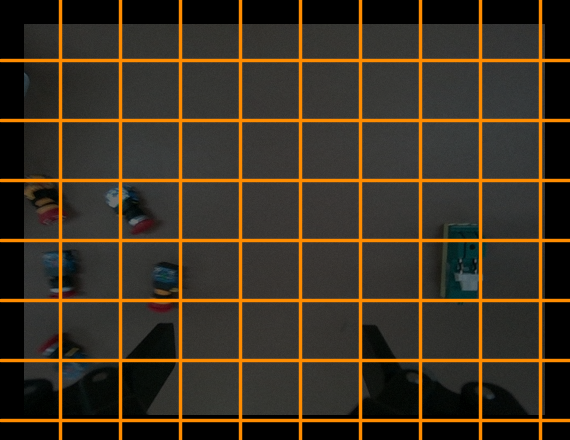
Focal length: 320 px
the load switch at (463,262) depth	47.8 cm.
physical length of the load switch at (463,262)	12.5 cm.
